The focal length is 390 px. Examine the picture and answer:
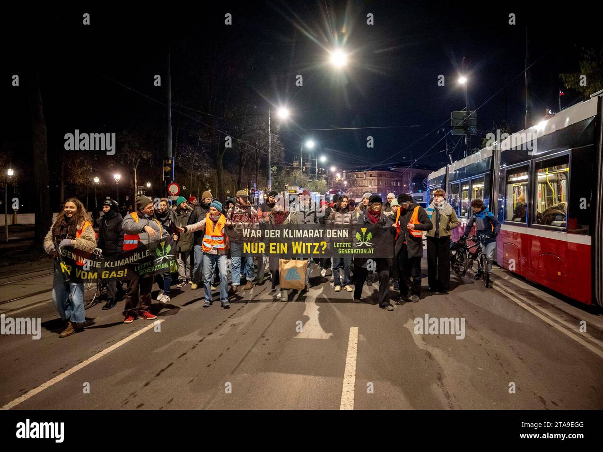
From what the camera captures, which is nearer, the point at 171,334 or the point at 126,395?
the point at 126,395

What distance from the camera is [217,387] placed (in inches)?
152

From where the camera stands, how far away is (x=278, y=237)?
7.67m

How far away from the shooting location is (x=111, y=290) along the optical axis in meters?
7.43

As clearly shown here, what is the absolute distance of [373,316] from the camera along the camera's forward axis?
645 centimetres

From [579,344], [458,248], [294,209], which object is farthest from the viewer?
[294,209]

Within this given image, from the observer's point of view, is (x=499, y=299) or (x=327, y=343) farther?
(x=499, y=299)

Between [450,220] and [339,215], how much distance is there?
229cm

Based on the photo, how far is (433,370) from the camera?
14.1 ft

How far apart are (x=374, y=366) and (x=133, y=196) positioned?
38.5 meters

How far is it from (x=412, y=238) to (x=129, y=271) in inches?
203

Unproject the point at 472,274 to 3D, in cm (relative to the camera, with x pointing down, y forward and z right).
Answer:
(130, 1030, 455)

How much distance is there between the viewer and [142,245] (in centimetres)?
646

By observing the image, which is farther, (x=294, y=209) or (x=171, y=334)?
(x=294, y=209)

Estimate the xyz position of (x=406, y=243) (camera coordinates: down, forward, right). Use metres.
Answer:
(0.34, 7.61, 2.06)

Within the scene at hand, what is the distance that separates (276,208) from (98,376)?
5270 millimetres

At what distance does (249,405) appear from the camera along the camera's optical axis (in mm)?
3496

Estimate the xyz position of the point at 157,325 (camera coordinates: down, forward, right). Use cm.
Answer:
(157, 607, -227)

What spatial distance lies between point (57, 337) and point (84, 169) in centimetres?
3331

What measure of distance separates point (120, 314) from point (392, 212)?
6.04 metres

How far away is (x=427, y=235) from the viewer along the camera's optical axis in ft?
26.3

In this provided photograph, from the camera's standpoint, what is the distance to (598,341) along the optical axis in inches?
204

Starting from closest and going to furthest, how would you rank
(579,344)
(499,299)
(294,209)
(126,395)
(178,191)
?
(126,395) < (579,344) < (499,299) < (294,209) < (178,191)
